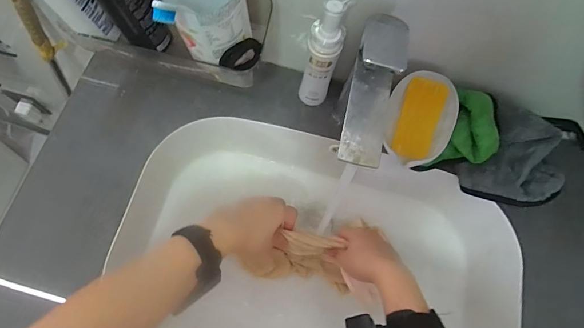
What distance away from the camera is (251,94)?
531mm

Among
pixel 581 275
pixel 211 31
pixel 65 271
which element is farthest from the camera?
pixel 581 275

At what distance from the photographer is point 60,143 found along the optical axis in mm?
478

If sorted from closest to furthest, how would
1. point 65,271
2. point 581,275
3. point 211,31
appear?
1. point 211,31
2. point 65,271
3. point 581,275

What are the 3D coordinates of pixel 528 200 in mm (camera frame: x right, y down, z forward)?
(289, 44, 461)

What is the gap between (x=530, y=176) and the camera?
0.479 meters

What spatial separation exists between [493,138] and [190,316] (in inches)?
18.67

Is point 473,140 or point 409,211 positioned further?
point 409,211

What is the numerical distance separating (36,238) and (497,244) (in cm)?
59.7

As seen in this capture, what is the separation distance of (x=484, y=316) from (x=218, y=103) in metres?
0.468

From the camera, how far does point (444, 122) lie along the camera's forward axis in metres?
0.460

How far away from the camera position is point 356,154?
0.356 metres

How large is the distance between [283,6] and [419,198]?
1.168ft

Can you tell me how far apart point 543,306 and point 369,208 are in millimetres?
257

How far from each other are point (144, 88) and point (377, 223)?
0.430 meters

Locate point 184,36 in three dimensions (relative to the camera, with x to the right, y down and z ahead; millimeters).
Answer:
(-119, -142, 390)

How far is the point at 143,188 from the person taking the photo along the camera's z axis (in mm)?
492

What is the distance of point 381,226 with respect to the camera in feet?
2.038

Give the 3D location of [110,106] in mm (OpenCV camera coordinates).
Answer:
(-264, -85, 511)

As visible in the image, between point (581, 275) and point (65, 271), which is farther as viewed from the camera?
point (581, 275)

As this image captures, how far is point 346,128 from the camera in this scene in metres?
0.367

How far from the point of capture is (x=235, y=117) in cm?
52.0
